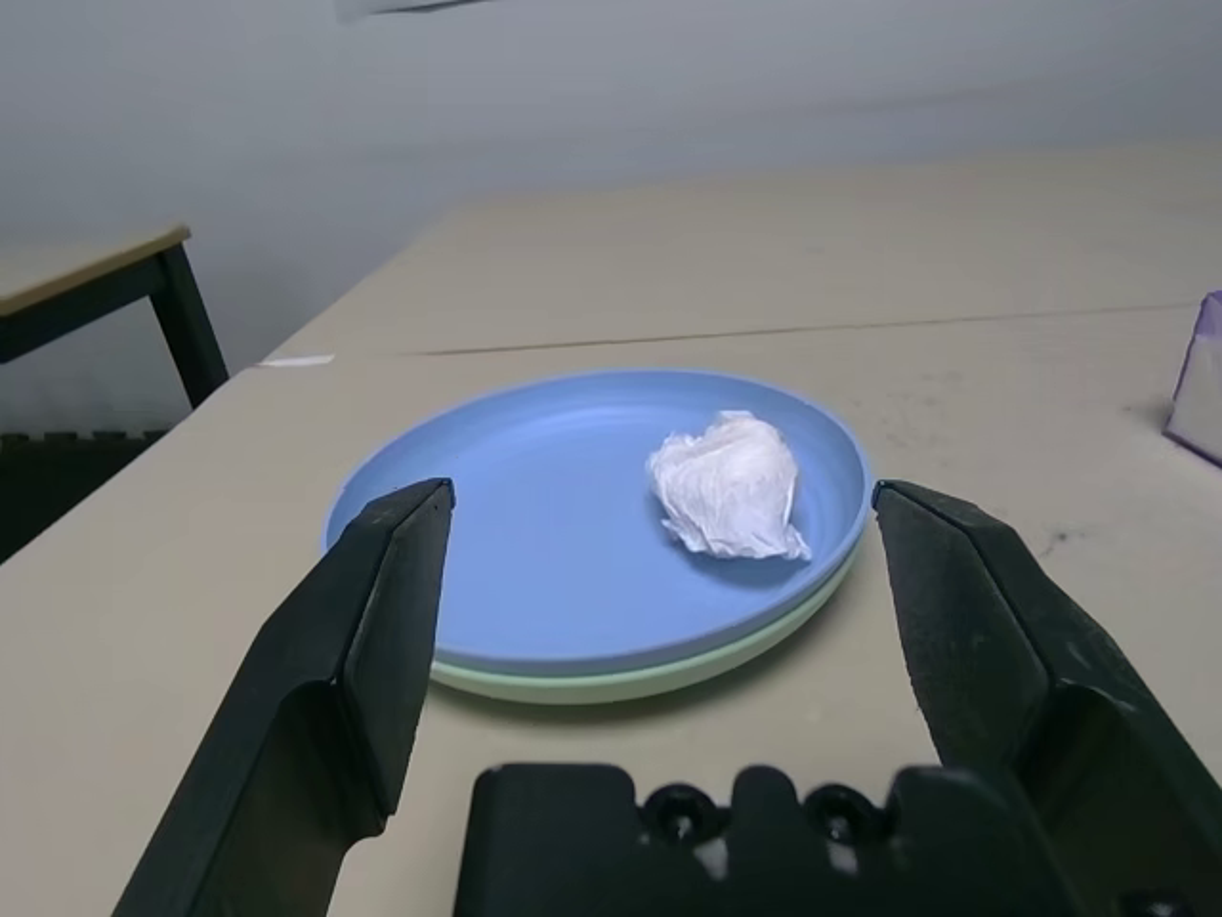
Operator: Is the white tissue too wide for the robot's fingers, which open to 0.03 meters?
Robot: yes
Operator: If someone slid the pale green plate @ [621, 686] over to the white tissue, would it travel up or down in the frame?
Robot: up
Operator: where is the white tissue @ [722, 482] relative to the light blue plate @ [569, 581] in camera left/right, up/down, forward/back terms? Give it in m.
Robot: 0.051 to the right, then 0.036 up, then 0.018 back
